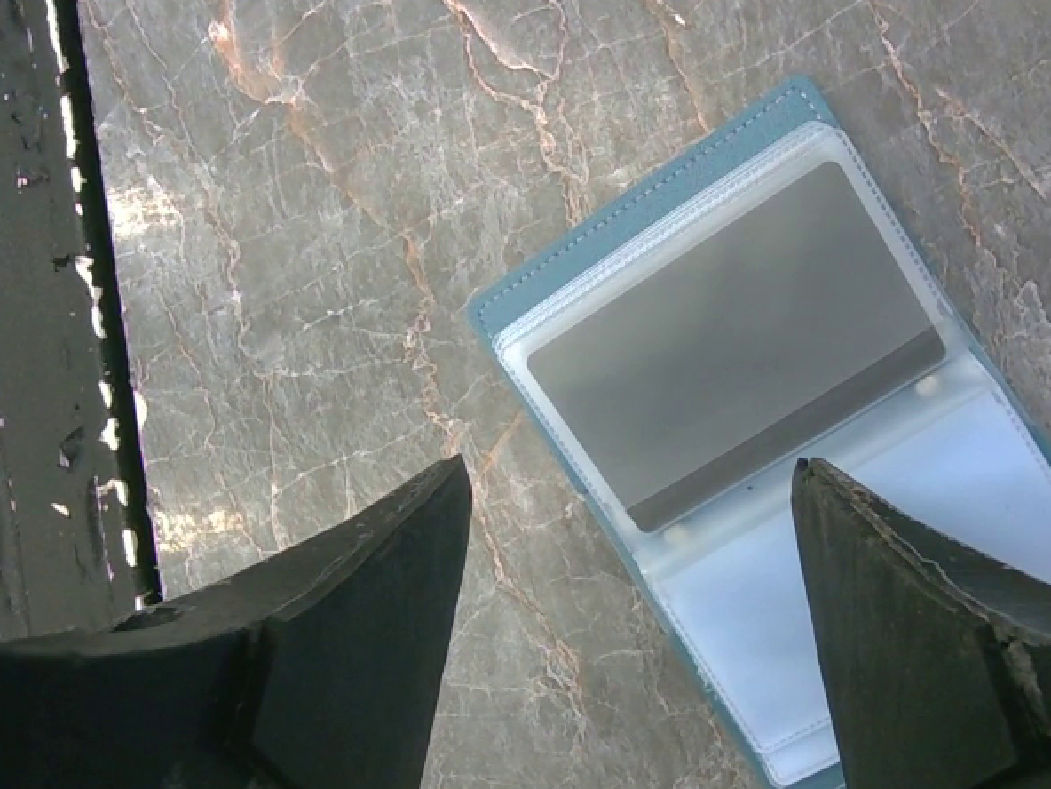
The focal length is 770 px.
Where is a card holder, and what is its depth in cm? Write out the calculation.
Location: (727, 336)
Edges: (627, 565), (971, 342)
Size in pixels = sqrt((971 - 627)^2 + (565 - 342)^2) = 410 px
Real size: about 9.9 cm
Distance = focal length * real size / size in pixels = 770 * 9.9 / 410 = 18.6 cm
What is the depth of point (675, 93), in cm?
19.3
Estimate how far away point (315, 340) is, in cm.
21.3
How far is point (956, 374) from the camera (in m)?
0.18
